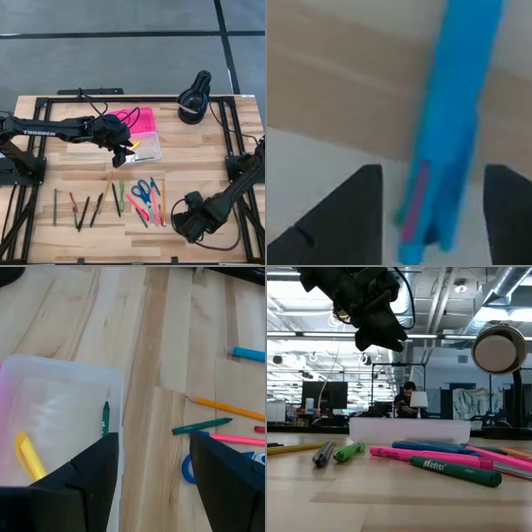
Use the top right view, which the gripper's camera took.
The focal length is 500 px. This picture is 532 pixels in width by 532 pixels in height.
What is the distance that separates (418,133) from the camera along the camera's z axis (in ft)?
0.457

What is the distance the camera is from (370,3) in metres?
0.132

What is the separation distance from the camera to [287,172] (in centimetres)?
15.3

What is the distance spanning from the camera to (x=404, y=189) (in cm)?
15.4

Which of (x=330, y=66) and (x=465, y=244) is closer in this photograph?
(x=330, y=66)

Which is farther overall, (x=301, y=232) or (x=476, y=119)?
(x=476, y=119)

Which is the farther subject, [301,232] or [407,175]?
[407,175]

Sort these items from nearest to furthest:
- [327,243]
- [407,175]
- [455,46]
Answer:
[327,243], [455,46], [407,175]

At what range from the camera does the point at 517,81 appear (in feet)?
0.461

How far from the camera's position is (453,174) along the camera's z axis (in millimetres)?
140

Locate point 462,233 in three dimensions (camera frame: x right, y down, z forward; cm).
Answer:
(2.0, 3.2, 16.0)

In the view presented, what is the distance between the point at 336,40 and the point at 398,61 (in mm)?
18

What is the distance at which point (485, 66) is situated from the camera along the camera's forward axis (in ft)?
0.427

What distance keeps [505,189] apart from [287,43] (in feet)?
0.250

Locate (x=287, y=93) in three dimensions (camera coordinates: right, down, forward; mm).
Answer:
(-32, -11, 143)

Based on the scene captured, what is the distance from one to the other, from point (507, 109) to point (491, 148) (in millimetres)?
13

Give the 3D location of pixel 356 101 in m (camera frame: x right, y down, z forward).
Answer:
(-0.013, -0.009, 0.143)

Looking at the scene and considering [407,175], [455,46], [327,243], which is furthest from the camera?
[407,175]

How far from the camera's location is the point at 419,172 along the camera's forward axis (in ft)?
0.460

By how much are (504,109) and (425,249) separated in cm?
5.3

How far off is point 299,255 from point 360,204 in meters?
0.019

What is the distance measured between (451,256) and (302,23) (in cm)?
8.7

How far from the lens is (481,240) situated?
6.35 inches
